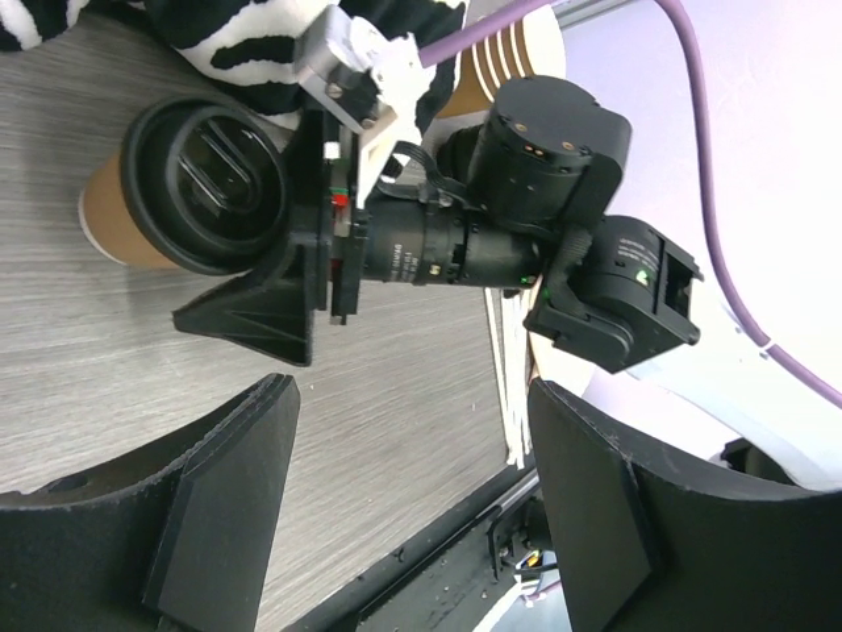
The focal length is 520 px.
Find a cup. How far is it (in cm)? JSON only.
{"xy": [191, 191], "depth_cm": 24.3}
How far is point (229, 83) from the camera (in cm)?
33.1
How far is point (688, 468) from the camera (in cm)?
7.9
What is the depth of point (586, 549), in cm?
9.7
